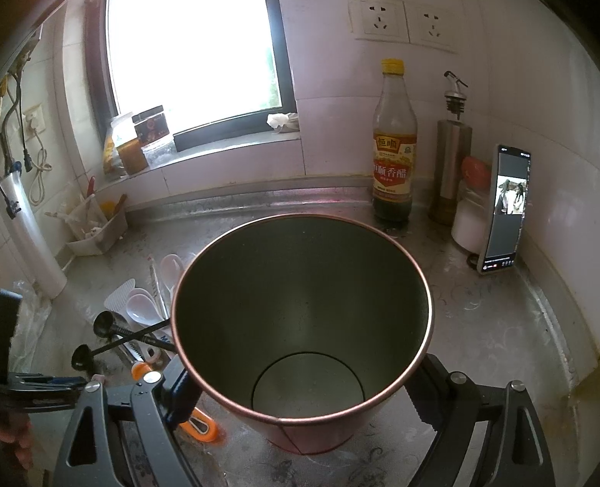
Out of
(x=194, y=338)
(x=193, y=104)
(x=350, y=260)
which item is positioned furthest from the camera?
(x=193, y=104)

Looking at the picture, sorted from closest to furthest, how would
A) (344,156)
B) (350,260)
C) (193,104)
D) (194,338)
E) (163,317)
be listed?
(194,338) < (350,260) < (163,317) < (344,156) < (193,104)

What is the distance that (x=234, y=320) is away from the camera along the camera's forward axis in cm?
11.4

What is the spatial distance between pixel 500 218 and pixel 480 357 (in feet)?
0.526

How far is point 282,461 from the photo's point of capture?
119 mm

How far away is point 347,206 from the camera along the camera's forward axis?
0.406 meters

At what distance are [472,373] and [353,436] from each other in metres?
0.122

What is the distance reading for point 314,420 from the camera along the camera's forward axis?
0.148 ft

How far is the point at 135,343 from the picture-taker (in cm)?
22.1

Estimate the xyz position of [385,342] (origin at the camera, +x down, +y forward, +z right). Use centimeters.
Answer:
(4.9, 10.6, 4.3)

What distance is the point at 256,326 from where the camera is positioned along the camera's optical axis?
0.416 ft

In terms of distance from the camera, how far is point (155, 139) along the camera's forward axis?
40.5 cm

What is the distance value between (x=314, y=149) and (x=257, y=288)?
12.64 inches

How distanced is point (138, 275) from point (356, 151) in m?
0.421

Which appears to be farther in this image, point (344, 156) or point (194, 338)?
point (344, 156)

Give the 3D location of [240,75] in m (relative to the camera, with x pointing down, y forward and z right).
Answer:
(-0.384, 0.428, -0.134)

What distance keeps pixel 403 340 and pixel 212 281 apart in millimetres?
88

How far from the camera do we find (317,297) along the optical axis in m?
0.130

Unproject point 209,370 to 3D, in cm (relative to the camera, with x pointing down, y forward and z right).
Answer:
(5.3, 8.4, -3.8)

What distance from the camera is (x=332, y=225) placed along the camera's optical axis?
11.0 cm

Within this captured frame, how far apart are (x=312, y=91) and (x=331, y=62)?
0.196 ft

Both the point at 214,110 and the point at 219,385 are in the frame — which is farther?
the point at 214,110

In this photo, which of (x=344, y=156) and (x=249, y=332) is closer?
(x=249, y=332)
